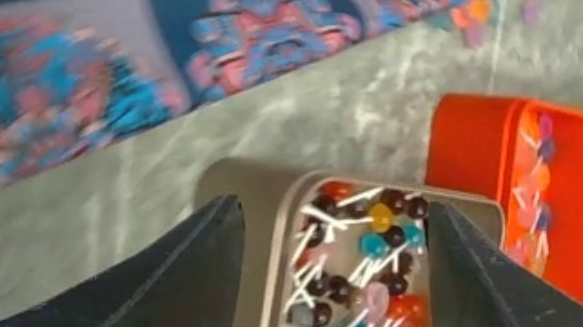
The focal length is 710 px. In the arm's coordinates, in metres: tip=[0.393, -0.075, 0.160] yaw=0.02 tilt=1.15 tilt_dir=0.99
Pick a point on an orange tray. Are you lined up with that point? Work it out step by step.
Orange tray: pixel (487, 140)
Spot straight below the gripper: (31, 175)
Offset right in the image ~ 0.267 m
Offset up in the image ~ 0.004 m
Image right, in the arm's axes = (cos(yaw), sin(yaw)) = (cos(0.02), sin(0.02)) = (1.000, 0.020)
Image up, in the arm's axes = (-sin(yaw), cos(yaw)) = (-0.020, 1.000)
Move = offset right * image right + offset up * image up = 0.267 * (1.000, 0.020) + 0.004 * (-0.020, 1.000) = (0.267, 0.009) m
Goal = tip + move = (0.393, -0.075) + (0.267, 0.009) = (0.660, -0.066) m
Distance to move = sqrt(0.267**2 + 0.009**2) = 0.267 m
Lined up (within 0.02 m)? 0.267 >= 0.02, so no
